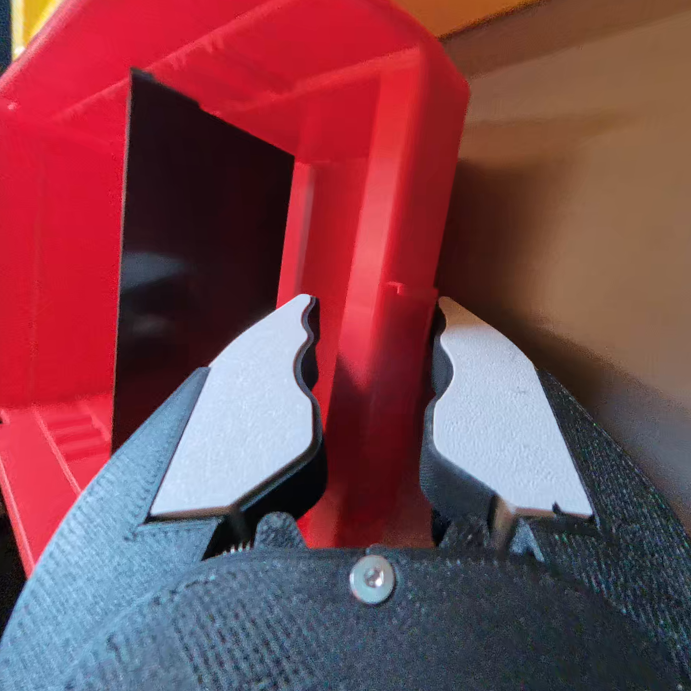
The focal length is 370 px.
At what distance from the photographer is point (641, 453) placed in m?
0.109

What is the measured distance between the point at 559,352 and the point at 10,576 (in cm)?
189.0

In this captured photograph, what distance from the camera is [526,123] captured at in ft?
0.409

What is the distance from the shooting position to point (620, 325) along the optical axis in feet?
0.364

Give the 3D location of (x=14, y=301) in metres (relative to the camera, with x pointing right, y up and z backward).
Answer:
(-0.224, 0.032, -0.271)

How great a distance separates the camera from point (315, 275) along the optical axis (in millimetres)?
186

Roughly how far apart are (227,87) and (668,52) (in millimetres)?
144

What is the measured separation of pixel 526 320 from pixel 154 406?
6.17 inches

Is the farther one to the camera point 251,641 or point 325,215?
point 325,215

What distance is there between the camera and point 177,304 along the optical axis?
0.162 meters

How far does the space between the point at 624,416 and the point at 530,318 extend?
42 mm

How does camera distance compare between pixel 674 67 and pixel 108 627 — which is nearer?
pixel 108 627

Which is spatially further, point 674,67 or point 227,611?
point 674,67

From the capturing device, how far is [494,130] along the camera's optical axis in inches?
5.22

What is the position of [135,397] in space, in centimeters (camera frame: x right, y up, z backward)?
(-8.6, -2.0, -16.2)

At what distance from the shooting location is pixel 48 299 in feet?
0.927

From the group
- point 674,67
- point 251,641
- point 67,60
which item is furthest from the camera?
point 67,60

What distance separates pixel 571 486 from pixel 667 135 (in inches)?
4.30

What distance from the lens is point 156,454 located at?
7.5 centimetres

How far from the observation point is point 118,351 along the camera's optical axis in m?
0.152

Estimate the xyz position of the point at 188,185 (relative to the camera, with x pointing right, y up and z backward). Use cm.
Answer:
(-6.2, 6.5, -15.1)

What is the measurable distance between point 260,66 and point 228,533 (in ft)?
0.434

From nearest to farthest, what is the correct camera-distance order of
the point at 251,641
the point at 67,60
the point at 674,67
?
the point at 251,641 < the point at 674,67 < the point at 67,60
